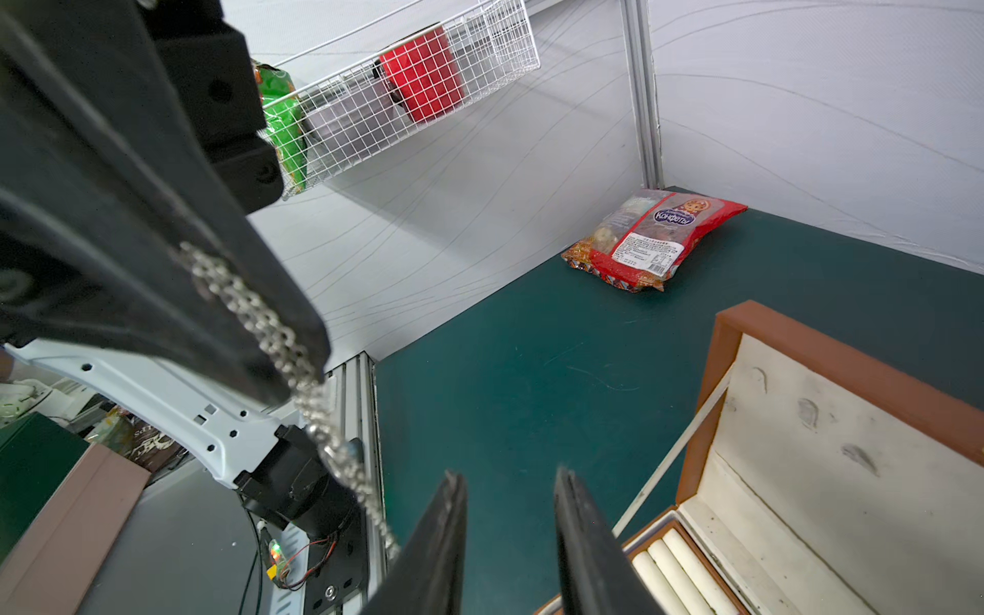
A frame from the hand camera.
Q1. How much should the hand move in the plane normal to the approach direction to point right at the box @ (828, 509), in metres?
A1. Right 0.173 m, down 0.090 m.

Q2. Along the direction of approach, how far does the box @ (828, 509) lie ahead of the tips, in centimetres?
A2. 5.8 cm.

